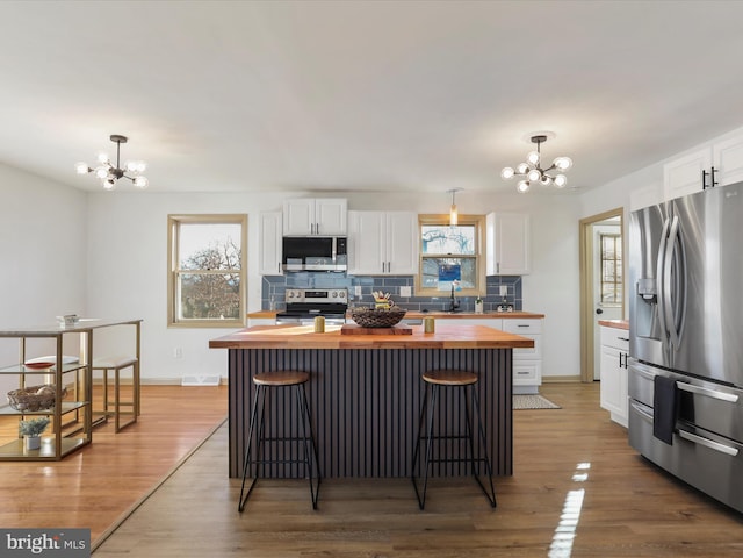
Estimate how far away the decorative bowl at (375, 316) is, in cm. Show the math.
Opposite edges: (351, 317), (404, 316)
Real size ~ 34.9 cm
Size in pixels = sqrt((404 - 351)**2 + (317 - 316)**2) = 53 px
Focal length ~ 420 px
Distance = focal length * real size / size in pixels = 420 * 34.9 / 53 = 276.6 cm
